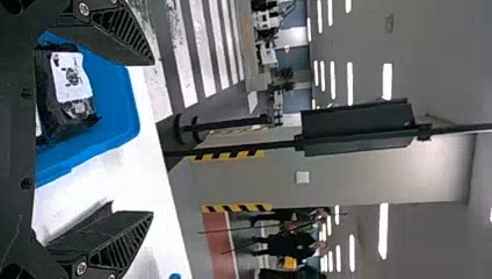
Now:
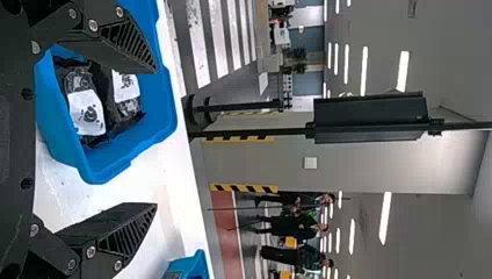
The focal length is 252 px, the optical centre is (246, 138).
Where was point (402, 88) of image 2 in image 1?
[387, 97]
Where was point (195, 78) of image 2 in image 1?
[181, 98]
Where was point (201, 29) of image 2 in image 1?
[186, 50]
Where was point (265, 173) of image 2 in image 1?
[257, 191]
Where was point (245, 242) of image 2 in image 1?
[242, 265]
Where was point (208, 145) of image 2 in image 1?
[198, 165]
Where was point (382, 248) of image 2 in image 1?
[383, 263]
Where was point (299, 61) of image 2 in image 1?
[287, 79]
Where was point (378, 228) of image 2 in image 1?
[378, 242]
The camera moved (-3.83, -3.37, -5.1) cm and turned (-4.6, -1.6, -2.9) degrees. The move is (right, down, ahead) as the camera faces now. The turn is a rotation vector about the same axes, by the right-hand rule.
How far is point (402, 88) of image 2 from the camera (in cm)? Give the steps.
In image 1: (387, 97)
Lens distortion: small
With the camera's turn undone = (387, 97) rotated by (4.6, 1.6, 2.9) degrees = (401, 83)
Parallax in y = 83 - 88 = -5 px, too small to triangulate
Depth ~ 398.2 cm
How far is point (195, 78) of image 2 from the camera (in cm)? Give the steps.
In image 1: (181, 98)
Lens distortion: small
With the camera's turn undone = (181, 98) rotated by (4.6, 1.6, 2.9) degrees = (190, 74)
Parallax in x = 190 - 195 = -5 px, too small to triangulate
Depth ~ 268.4 cm
